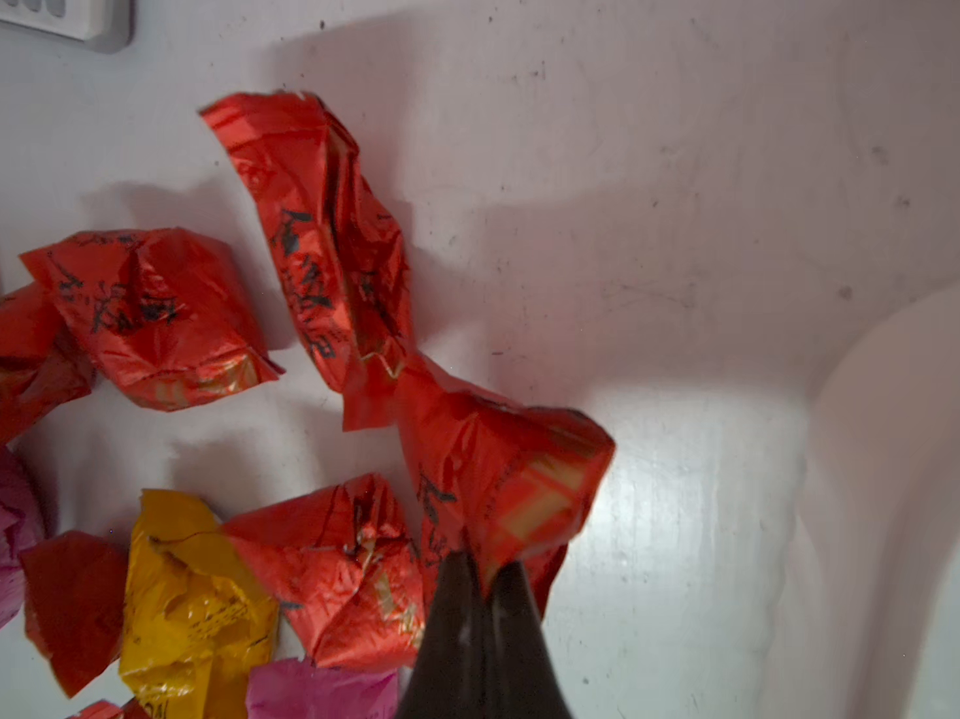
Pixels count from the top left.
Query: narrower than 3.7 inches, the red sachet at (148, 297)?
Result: Yes
